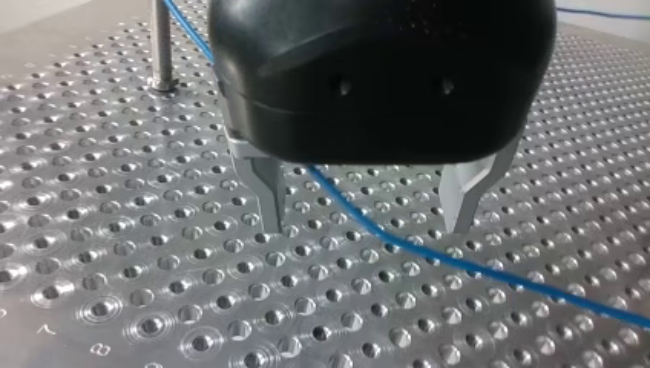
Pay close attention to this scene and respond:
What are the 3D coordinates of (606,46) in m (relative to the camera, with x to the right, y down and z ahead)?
(0.351, -0.193, 0.594)

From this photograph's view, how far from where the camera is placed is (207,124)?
28.4cm

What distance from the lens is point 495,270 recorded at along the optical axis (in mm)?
226

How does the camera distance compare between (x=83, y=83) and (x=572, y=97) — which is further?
(x=572, y=97)

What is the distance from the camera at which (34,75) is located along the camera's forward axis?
29.6 cm

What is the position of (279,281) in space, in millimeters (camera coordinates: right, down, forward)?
(-22, 35, 198)

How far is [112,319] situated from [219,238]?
5.7 centimetres

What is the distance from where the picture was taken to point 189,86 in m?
0.320

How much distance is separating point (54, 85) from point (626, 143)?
1.360 ft

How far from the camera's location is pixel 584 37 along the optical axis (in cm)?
61.2

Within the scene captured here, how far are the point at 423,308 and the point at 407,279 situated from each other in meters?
0.016

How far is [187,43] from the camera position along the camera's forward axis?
37.7 cm

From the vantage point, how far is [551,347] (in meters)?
0.197

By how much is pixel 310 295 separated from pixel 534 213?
0.496 ft

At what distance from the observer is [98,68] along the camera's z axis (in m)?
0.317

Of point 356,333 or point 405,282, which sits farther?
point 405,282

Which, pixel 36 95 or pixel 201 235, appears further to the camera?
pixel 36 95

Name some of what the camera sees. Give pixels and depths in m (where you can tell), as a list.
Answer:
- perforated table (154,305): 0.178 m
- upright post (160,46): 0.291 m
- blue cable (474,269)
